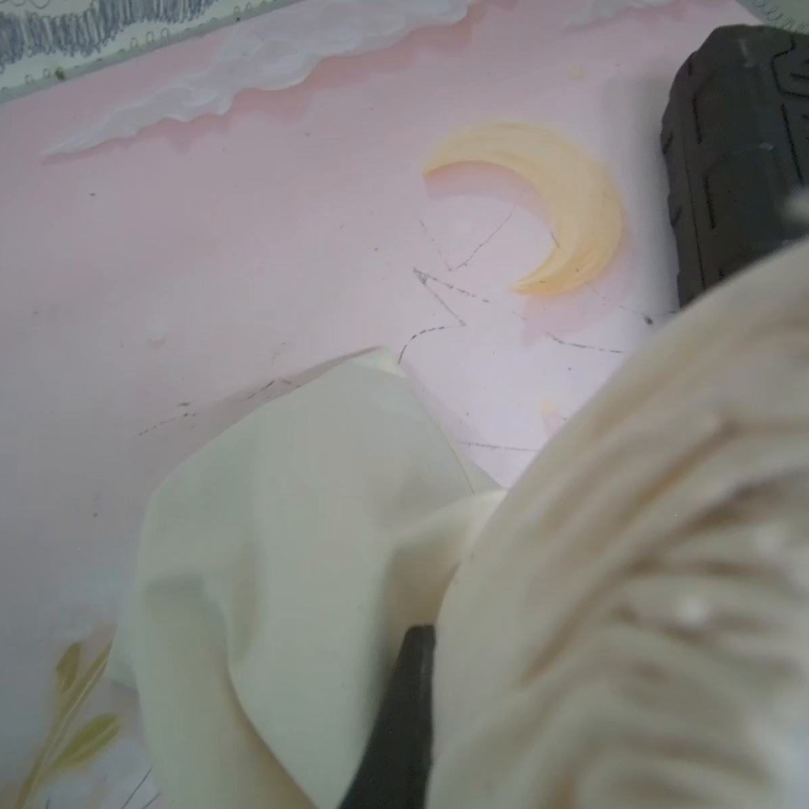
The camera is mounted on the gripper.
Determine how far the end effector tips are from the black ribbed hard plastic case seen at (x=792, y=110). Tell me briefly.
Around 34.9 cm, I'd say.
